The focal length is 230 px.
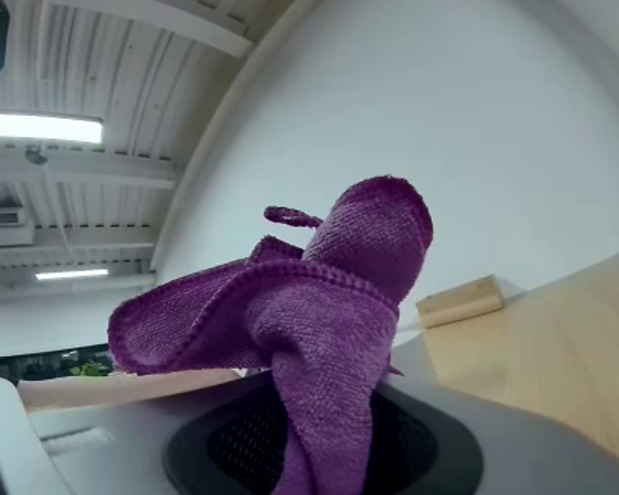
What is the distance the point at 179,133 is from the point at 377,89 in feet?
7.357

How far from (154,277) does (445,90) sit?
16.787ft

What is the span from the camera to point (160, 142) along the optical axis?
2243mm

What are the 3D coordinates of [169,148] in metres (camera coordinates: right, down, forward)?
(-1.607, -1.136, 2.382)

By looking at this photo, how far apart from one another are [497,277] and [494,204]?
22.8cm

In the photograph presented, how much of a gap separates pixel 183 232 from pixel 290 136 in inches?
79.76

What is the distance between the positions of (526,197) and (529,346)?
525 millimetres

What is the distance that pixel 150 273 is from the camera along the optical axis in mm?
4172

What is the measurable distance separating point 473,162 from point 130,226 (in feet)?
15.008

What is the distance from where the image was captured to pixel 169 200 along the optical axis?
3.170 metres

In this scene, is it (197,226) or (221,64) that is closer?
(221,64)

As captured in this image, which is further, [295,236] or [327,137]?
[295,236]

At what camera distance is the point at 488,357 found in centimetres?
26.5

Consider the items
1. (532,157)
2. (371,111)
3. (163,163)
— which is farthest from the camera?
(163,163)

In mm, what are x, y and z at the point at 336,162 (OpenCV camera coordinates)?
(118, -395, 1031)

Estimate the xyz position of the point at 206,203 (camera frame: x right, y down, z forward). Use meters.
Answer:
(-0.983, -0.424, 2.129)

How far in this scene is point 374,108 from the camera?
876mm

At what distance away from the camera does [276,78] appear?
4.441 ft

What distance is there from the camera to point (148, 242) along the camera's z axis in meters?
3.787

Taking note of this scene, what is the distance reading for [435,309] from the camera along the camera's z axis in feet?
1.966

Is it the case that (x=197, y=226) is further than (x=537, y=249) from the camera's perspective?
Yes

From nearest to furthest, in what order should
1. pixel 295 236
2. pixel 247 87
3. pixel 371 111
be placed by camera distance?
pixel 371 111 → pixel 295 236 → pixel 247 87

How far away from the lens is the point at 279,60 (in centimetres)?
132.9
